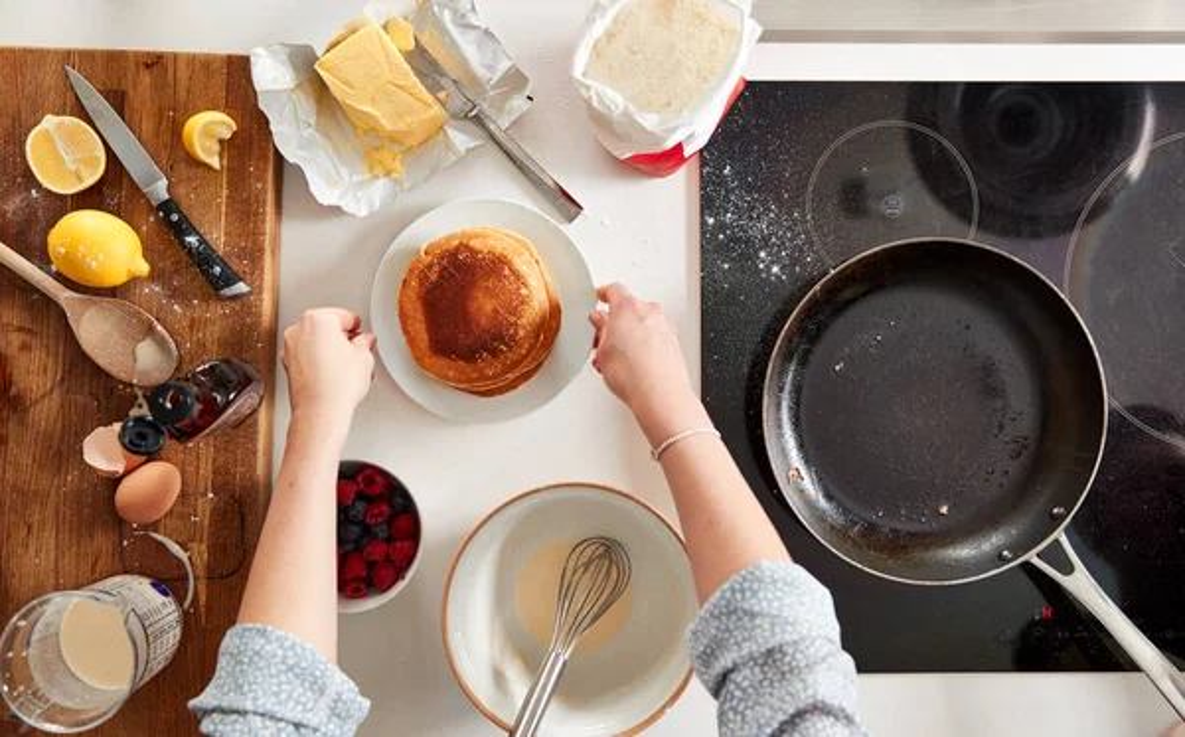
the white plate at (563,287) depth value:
1044 mm
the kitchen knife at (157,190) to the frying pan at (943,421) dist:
676 mm
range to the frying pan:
1060 mm
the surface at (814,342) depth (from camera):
1057 mm
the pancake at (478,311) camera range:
1011 mm
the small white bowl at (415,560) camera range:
989 mm
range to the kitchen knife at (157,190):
1016 mm
